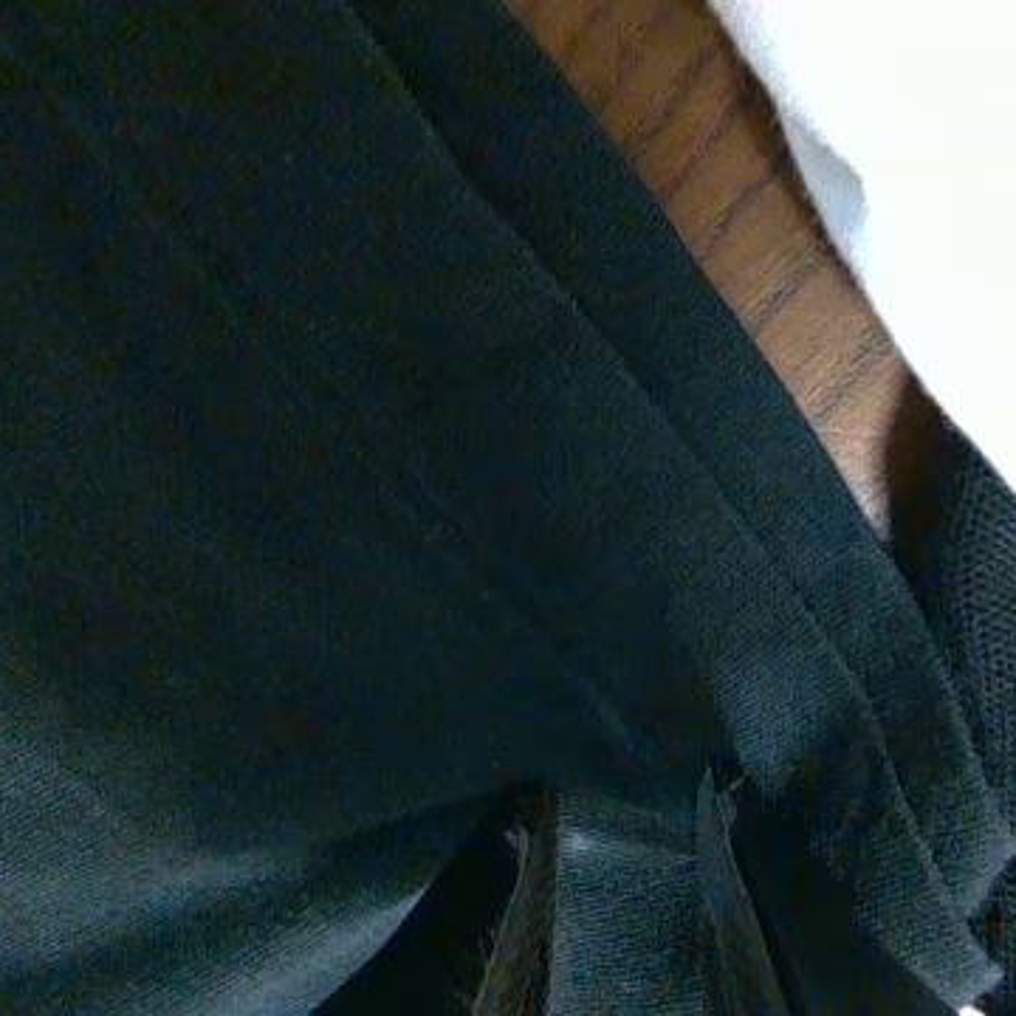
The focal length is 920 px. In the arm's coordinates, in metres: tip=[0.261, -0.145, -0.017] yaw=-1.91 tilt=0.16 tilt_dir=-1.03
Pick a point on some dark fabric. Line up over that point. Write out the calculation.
Dark fabric: pixel (294, 520)
Going straight down, the gripper lands at: (613, 840)
Error right in the picture: about -0.029 m
Error up in the picture: about 0.035 m
Picture right, in the arm's axes = (cos(yaw), sin(yaw)) = (cos(-1.91), sin(-1.91)) = (-0.333, -0.943)
Picture up, in the arm's axes = (-sin(yaw), cos(yaw)) = (0.943, -0.333)
Move = error right * picture right + error up * picture up = -0.029 * (-0.333, -0.943) + 0.035 * (0.943, -0.333) = (0.043, 0.016) m
Target = tip + move = (0.261, -0.145) + (0.043, 0.016) = (0.304, -0.129) m
Length of the move = sqrt(0.043^2 + 0.016^2) = 0.046 m
Lined up before the move (within 0.02 m)? 0.046 >= 0.02, so no
